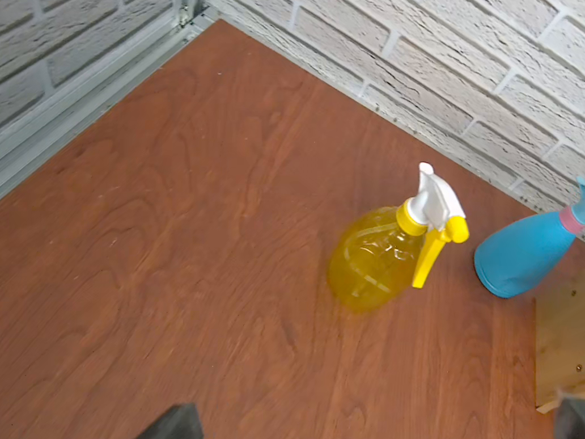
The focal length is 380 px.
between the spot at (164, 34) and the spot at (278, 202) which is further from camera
the spot at (164, 34)

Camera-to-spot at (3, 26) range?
393 millimetres

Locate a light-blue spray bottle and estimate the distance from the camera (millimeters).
(522, 254), 426 millimetres

